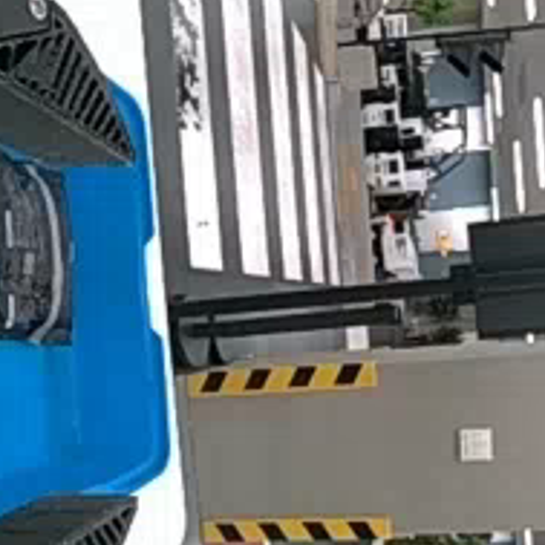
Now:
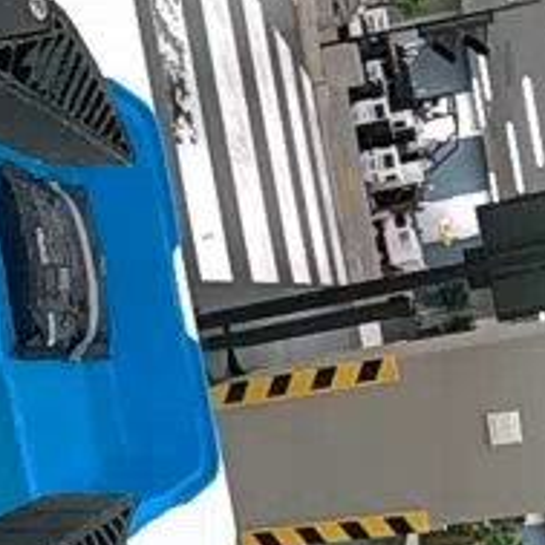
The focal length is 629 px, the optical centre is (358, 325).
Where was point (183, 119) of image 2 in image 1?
[189, 105]
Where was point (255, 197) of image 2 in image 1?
[254, 189]
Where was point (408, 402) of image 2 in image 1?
[383, 409]
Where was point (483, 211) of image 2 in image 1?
[474, 230]
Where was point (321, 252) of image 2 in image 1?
[316, 250]
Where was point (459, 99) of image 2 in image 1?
[470, 112]
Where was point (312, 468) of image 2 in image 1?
[282, 465]
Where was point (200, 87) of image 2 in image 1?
[210, 75]
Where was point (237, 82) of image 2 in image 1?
[249, 72]
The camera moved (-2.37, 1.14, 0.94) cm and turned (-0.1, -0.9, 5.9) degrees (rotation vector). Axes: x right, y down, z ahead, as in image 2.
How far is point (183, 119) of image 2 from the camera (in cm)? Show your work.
Same point in image 1: (189, 105)
Lens distortion: small
With the camera's turn undone = (189, 105) rotated by (0.1, 0.9, -5.9) degrees = (178, 123)
Shift in x = 178 - 183 = -5 px, too small to triangulate
Estimated depth ≈ 280.3 cm
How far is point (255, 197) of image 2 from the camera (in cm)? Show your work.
Same point in image 1: (254, 189)
Lens distortion: small
With the camera's turn undone = (254, 189) rotated by (0.1, 0.9, -5.9) degrees = (251, 199)
Shift in x = 251 - 255 = -4 px, too small to triangulate
Estimated depth ≈ 372.0 cm
